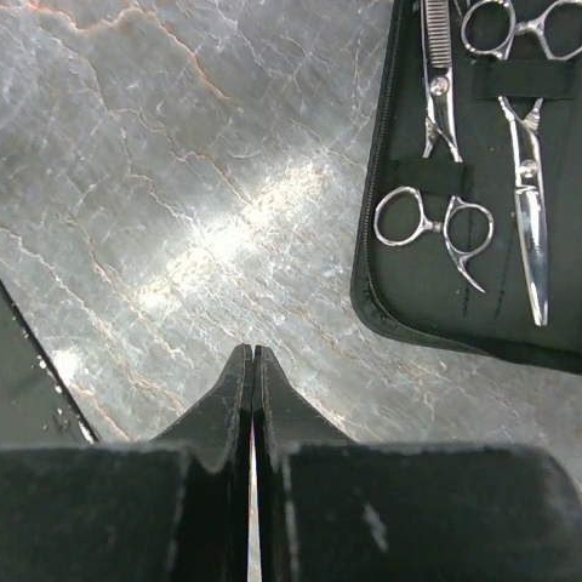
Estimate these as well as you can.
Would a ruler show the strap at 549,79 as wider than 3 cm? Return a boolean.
false
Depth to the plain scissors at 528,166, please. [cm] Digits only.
22.2
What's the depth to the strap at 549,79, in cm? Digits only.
21.2
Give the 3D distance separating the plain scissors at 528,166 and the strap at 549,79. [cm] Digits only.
3.9
